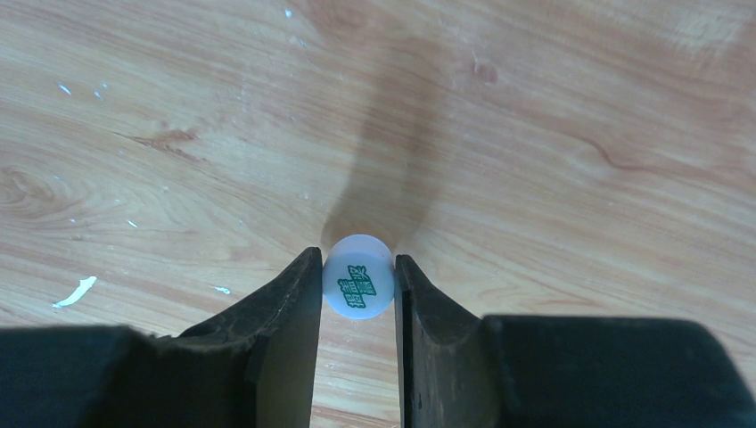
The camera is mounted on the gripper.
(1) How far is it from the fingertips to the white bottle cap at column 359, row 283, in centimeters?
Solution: Distance from the claw tips to the white bottle cap at column 359, row 283 is estimated at 1.4 centimeters.
